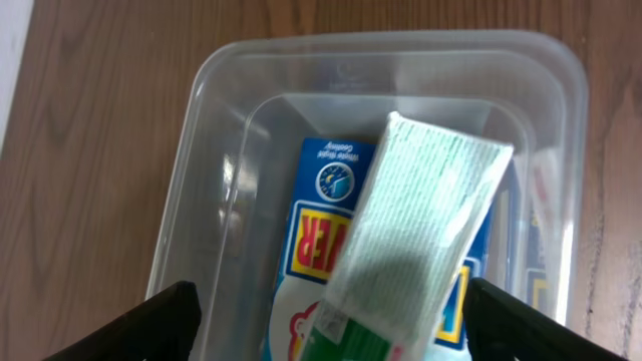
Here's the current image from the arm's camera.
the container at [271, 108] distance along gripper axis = 9.6 centimetres.
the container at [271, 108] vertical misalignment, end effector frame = Up: 3.2 centimetres.
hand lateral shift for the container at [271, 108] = Left: 2.6 centimetres.
